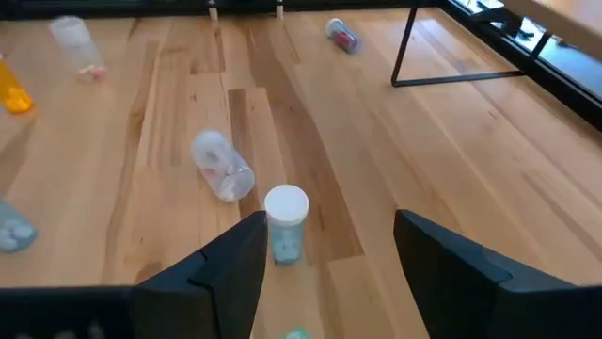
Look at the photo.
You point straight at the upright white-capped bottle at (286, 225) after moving two centimetres to the left and four centimetres down.
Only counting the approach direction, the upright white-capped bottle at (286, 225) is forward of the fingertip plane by six centimetres.
